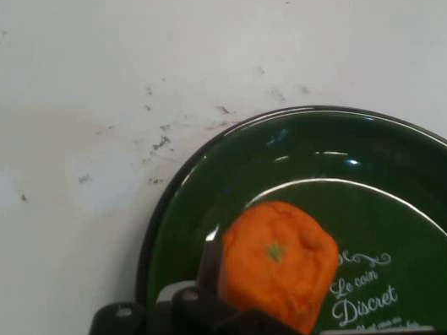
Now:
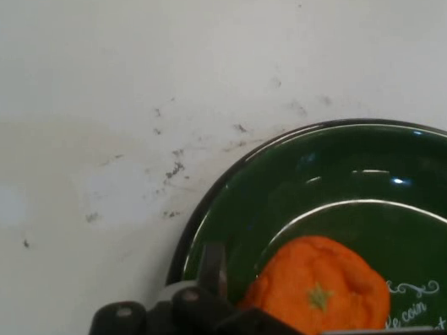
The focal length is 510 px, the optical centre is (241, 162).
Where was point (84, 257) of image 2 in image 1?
[75, 213]
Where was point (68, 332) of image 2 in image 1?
[57, 275]
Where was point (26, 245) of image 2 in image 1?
[23, 198]
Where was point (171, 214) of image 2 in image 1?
[155, 181]
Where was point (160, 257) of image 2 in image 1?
[143, 217]
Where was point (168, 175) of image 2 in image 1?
[155, 147]
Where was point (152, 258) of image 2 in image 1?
[135, 218]
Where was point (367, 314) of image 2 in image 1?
[316, 266]
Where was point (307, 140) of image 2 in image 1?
[281, 122]
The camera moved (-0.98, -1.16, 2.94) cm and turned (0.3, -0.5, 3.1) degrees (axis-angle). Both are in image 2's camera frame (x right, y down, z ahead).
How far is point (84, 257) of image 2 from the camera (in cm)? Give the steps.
Match in image 1: (75, 213)
Lens distortion: small
Corrected for the turn = (75, 213) rotated by (-0.3, 0.5, -3.1) degrees = (83, 224)
Disparity in y = 224 - 257 = -33 px
Pixels from centre = 224 - 162 = 62 px
Depth = (focal length * move down - pixels from centre * move ahead) / disparity = (510 * (-1.16) - 62 * 2.94) / (-33) = (-591.6 - 182.28) / (-33) = -773.88 / (-33) = 23.5 cm
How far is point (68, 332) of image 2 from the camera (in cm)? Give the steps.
Match in image 1: (57, 275)
Lens distortion: small
Corrected for the turn = (57, 275) rotated by (-0.3, 0.5, -3.1) degrees = (68, 287)
Disparity in y = 287 - 332 = -45 px
Pixels from centre = 287 - 162 = 125 px
Depth = (focal length * move down - pixels from centre * move ahead) / disparity = (510 * (-1.16) - 125 * 2.94) / (-45) = (-591.6 - 367.5) / (-45) = -959.1 / (-45) = 21.3 cm
